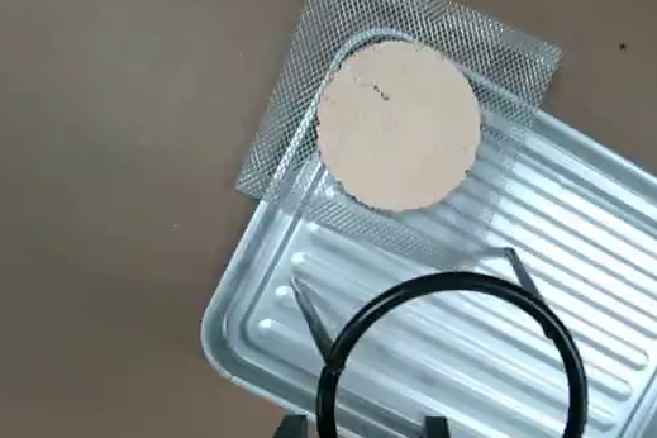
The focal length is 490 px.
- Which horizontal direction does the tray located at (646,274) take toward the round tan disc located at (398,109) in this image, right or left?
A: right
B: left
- B
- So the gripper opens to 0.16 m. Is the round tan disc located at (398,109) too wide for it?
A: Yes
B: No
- B
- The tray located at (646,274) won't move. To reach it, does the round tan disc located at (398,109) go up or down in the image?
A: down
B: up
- A
